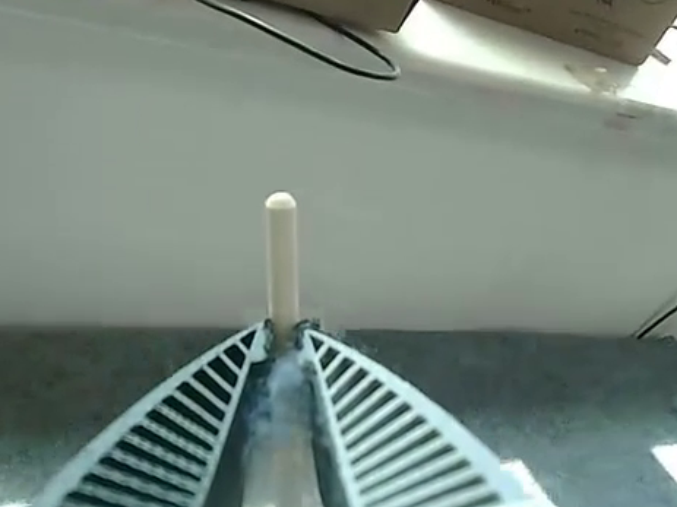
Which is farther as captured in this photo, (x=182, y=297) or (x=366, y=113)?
(x=182, y=297)

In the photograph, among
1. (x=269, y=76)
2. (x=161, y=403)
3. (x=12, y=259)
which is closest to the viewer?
(x=161, y=403)

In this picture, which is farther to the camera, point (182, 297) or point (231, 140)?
point (182, 297)

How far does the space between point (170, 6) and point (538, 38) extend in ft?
0.875

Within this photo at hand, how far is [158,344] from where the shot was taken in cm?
50.5

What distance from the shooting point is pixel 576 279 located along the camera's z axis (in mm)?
620

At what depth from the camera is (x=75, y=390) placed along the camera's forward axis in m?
0.450

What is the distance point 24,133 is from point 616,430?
0.548 metres

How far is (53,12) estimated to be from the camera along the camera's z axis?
291mm

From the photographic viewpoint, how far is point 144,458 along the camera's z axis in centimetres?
9.3

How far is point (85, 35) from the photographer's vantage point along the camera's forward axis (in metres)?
0.317

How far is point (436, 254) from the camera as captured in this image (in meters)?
0.538

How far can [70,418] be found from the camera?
0.434 m

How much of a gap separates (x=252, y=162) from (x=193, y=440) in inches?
12.98

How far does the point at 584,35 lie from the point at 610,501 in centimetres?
36.5

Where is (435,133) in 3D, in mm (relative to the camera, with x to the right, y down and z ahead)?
(63, -78, 431)

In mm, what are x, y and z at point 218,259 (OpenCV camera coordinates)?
(-88, 4, 478)

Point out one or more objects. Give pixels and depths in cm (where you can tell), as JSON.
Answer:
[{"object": "pale wall", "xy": [285, 105], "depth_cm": 38.6}, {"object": "wooden chopstick", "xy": [280, 235]}]
